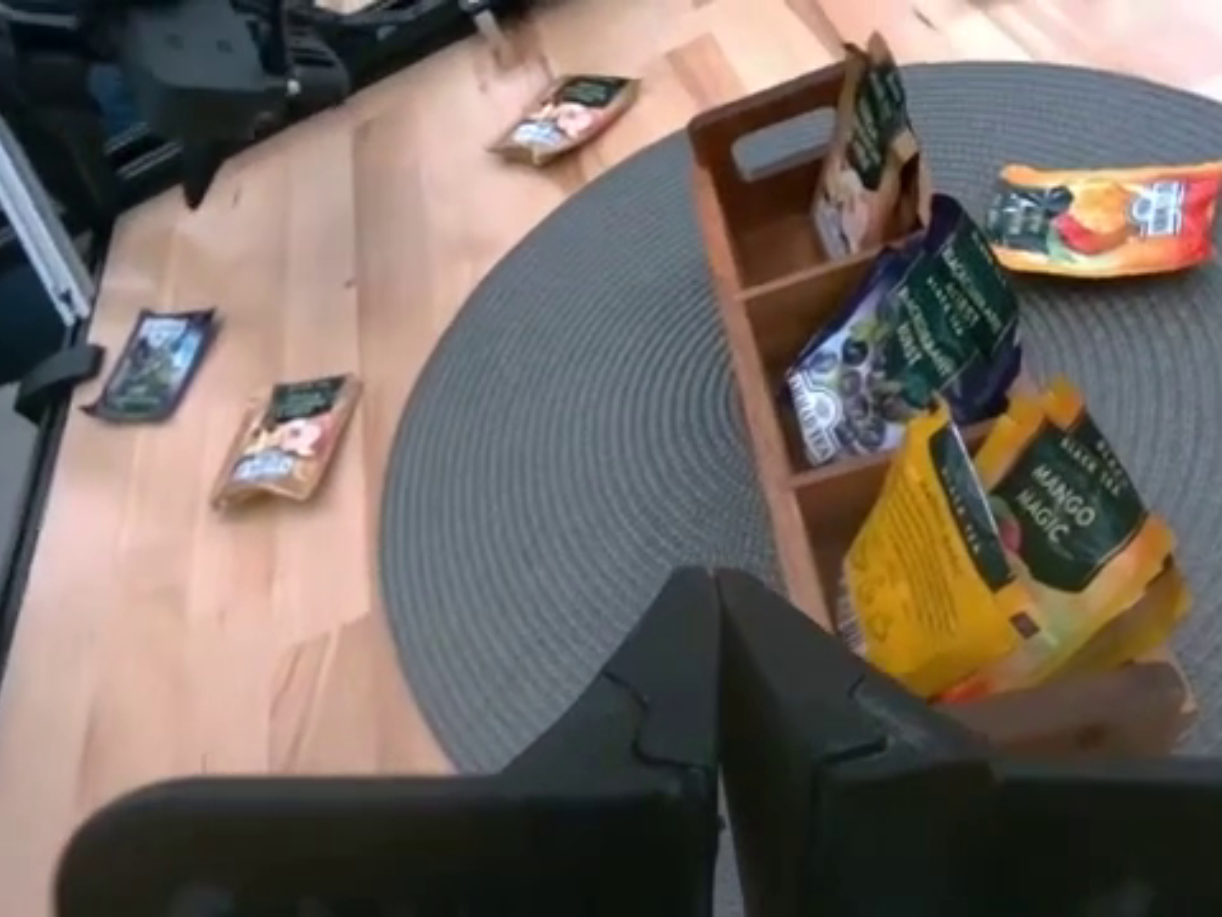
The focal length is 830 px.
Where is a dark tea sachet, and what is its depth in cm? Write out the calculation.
Pixel: (164, 355)
Opposite edges: (121, 421), (187, 312)
Size in the image = sqrt((187 - 121)**2 + (421 - 312)**2) = 127 px
Physical size ~ 7.2 cm
Distance = focal length * physical size / size in the image = 830 * 7.2 / 127 = 47.1 cm
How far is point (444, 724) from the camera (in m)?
0.286
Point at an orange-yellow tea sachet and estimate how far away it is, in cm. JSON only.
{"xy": [1080, 220], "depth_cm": 29.9}
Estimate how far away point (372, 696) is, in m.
0.304
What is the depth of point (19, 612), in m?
0.398
